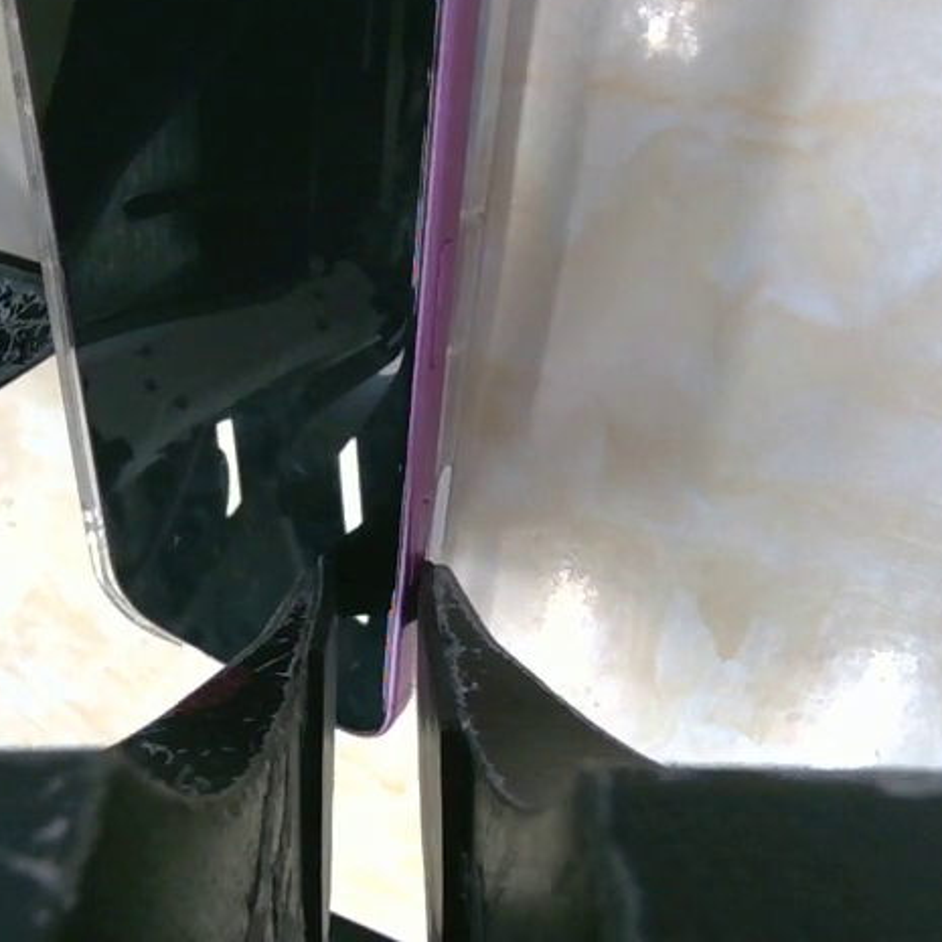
the phone at pixel (246, 167) ahead of fingertips along the approach axis	3 cm.
the phone at pixel (246, 167) sideways correction	Left by 2 cm.
